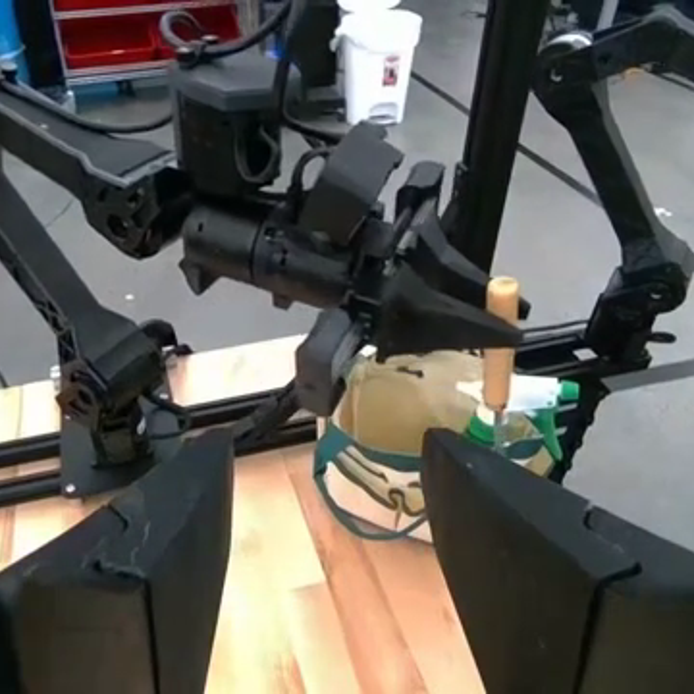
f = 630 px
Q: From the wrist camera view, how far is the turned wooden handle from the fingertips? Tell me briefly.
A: 264 mm, roughly.
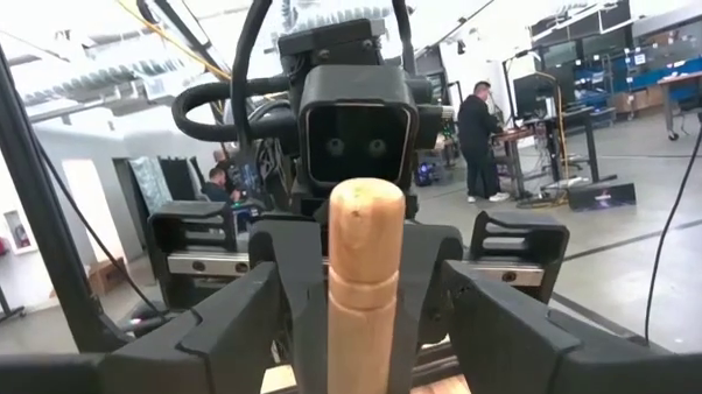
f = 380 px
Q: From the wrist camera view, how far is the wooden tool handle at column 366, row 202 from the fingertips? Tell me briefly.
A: 37 mm, roughly.
